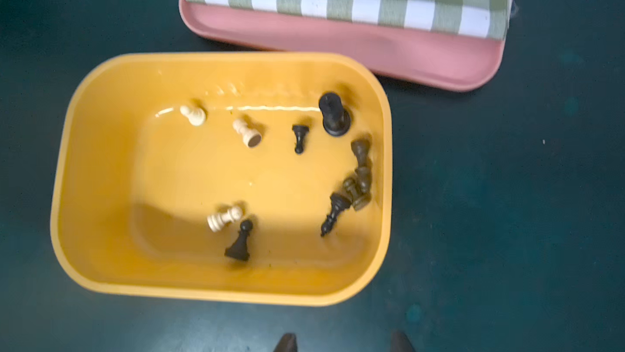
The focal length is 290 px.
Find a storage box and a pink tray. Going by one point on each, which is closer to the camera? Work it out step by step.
Storage box: pixel (91, 200), depth ≈ 23.6 cm
Pink tray: pixel (318, 40), depth ≈ 28.2 cm
Depths: 23.6 < 28.2
Closer: storage box
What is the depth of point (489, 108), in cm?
26.9
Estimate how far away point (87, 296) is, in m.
0.28
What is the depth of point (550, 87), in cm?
26.7
